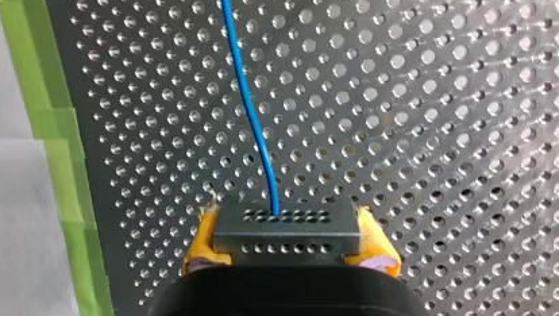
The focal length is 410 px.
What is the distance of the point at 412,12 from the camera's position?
275 millimetres

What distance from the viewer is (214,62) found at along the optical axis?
319 mm

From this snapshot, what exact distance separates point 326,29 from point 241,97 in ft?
0.268

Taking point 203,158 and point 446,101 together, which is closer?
point 446,101

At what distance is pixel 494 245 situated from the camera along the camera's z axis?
0.301 meters

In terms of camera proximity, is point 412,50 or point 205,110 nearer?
point 412,50

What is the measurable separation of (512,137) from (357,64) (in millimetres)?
116

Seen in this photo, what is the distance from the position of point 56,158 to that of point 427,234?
0.330m

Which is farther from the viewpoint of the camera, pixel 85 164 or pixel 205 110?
pixel 85 164

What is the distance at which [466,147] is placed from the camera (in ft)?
0.940

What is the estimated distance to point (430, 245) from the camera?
1.012 ft

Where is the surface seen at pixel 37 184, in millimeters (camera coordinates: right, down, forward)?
(-231, 25, 389)

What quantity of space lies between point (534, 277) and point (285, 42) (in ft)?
0.820

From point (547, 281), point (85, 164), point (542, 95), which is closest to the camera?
point (542, 95)

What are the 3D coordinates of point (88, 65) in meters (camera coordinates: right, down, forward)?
(-0.160, -0.077, 0.344)

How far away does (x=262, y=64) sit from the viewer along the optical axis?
30.8 centimetres

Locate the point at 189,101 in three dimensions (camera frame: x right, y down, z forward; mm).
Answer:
(-72, -45, 330)

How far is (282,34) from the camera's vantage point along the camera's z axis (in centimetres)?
29.9

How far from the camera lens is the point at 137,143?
1.159 feet

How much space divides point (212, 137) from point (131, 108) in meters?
0.075

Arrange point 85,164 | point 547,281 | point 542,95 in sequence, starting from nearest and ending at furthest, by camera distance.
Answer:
1. point 542,95
2. point 547,281
3. point 85,164

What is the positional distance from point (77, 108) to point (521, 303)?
1.285 feet

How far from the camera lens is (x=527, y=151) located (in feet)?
0.911
